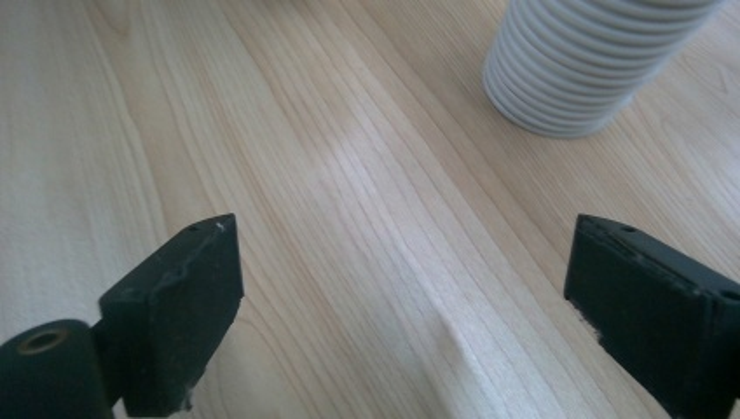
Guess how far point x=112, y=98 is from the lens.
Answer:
Point x=112, y=98 is at a depth of 19 cm.
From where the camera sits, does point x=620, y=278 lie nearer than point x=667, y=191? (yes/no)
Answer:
yes
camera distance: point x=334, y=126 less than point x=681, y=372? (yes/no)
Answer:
no
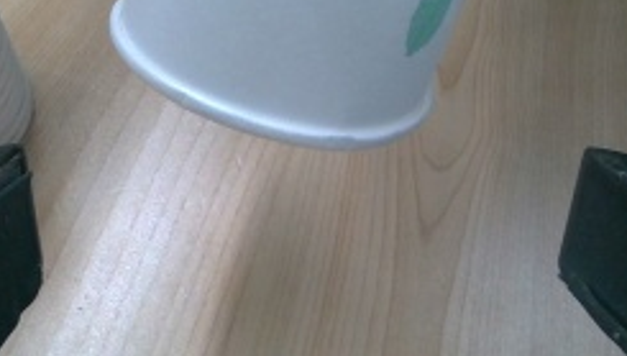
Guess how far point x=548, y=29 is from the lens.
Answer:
Point x=548, y=29 is at a depth of 27 cm.
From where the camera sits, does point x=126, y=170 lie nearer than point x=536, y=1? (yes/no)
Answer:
yes
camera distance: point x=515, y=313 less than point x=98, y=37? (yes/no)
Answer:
yes
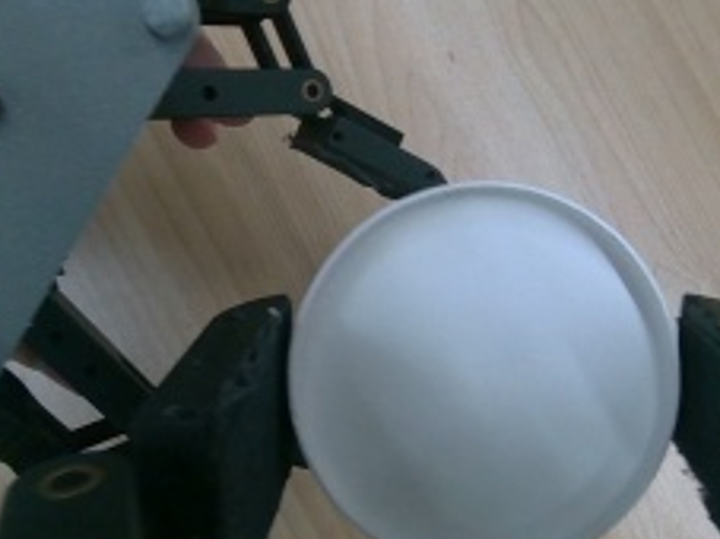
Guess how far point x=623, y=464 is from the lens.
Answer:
Point x=623, y=464 is at a depth of 9 cm.
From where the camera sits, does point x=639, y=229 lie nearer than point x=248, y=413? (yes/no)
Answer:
no
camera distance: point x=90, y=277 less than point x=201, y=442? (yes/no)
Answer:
no
